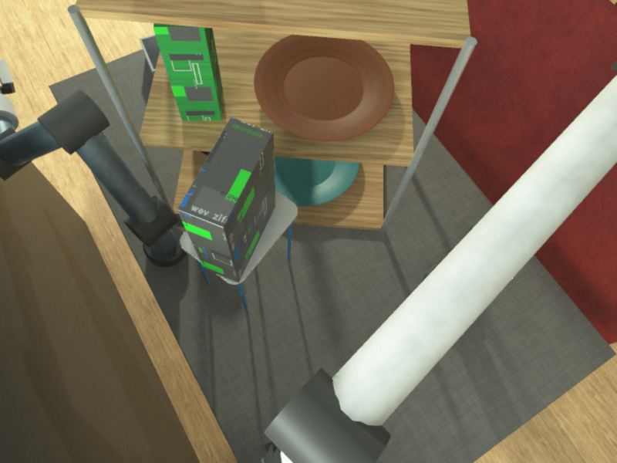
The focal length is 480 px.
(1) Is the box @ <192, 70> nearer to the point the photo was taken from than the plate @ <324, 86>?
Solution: Yep
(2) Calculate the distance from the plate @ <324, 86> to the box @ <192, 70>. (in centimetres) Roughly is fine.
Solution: Roughly 25 centimeters in a straight line.
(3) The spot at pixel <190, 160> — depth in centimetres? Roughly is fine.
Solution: Roughly 111 centimeters.
